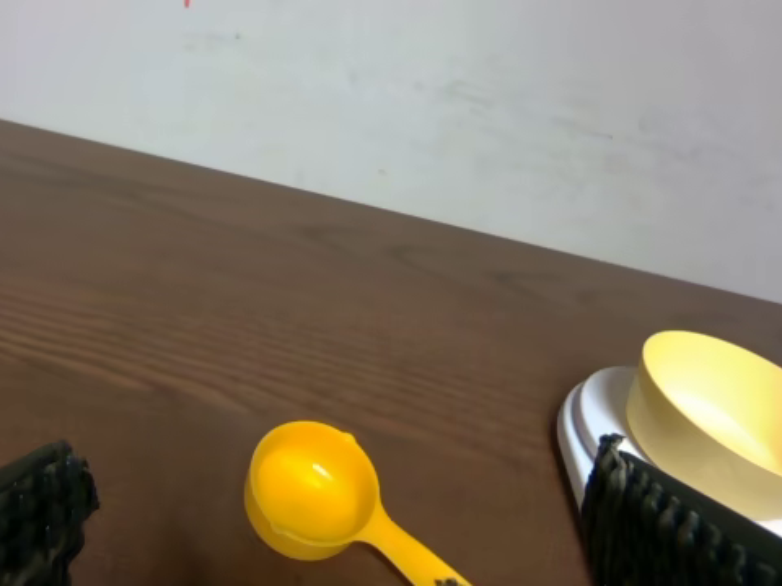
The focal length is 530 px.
Question: Between the scale at (593, 417) and the image centre, which has the smaller pixel x-coordinate, the object or the centre?
a: the object
b: the centre
Answer: b

Question: Moving the bowl at (738, 430) away from the photo's centre by pushing: which side is the pusher on, right or left?
a: right
b: left
Answer: b

